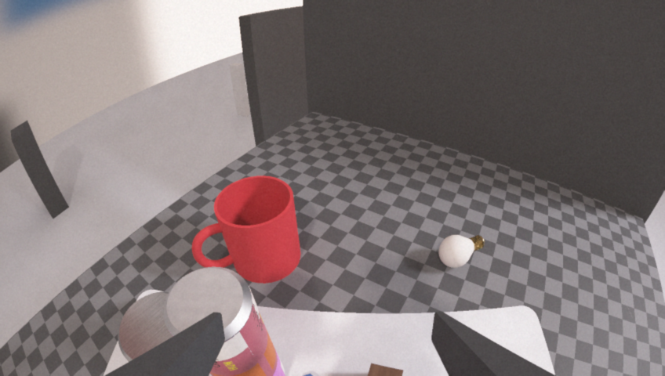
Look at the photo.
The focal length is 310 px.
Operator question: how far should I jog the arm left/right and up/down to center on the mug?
6.4 cm left / 0.4 cm up

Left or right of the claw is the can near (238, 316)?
Left

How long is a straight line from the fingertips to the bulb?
22.0 cm

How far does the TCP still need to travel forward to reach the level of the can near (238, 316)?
1.4 cm

